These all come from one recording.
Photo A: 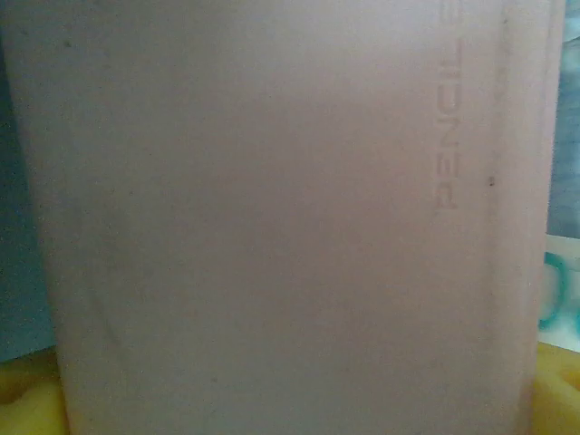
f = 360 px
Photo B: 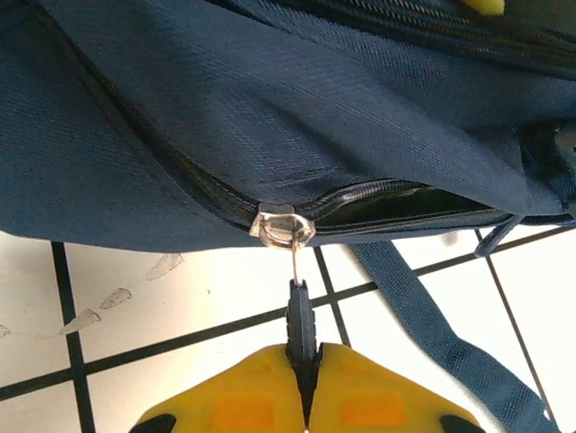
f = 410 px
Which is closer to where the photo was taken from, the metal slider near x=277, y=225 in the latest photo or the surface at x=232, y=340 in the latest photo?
the metal slider near x=277, y=225 in the latest photo
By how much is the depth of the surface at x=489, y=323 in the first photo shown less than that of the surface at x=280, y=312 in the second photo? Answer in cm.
10.6 cm
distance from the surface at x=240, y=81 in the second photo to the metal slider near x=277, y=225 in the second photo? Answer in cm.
around 3.1 cm
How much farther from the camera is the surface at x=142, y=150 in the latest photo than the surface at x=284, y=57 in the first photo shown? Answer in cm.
2.3 cm
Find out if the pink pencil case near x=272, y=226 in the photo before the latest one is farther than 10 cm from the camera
no
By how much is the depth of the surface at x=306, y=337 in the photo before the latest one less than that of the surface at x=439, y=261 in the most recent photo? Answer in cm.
14.6 cm
